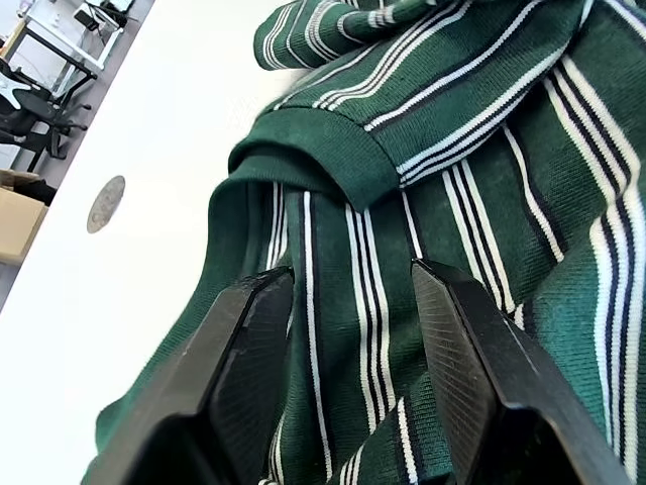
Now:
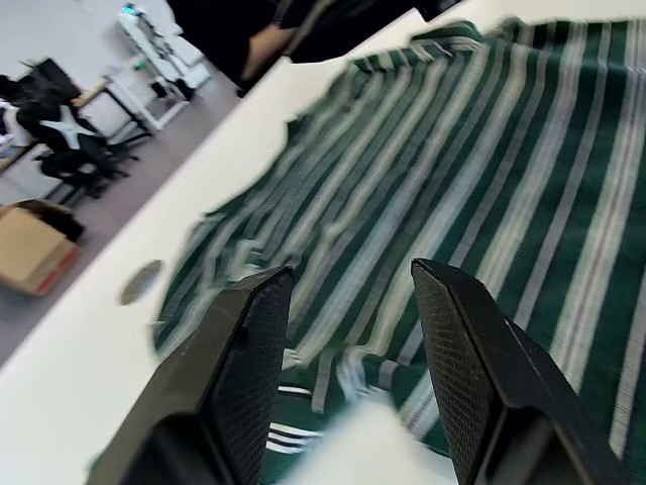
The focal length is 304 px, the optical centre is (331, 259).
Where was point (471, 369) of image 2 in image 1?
on the gripper
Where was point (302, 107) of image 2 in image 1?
out of view
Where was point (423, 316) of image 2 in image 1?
on the gripper
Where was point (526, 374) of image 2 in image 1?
on the gripper
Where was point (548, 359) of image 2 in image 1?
on the gripper
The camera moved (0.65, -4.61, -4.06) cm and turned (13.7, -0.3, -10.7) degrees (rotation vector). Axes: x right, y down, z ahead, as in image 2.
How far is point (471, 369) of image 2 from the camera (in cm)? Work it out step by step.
Same point in image 1: it moves with the camera, so can't triangulate
Depth ≈ 5.9 cm
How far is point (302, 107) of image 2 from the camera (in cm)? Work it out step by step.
Same point in image 1: out of view, so can't triangulate
Depth ≈ 44.8 cm
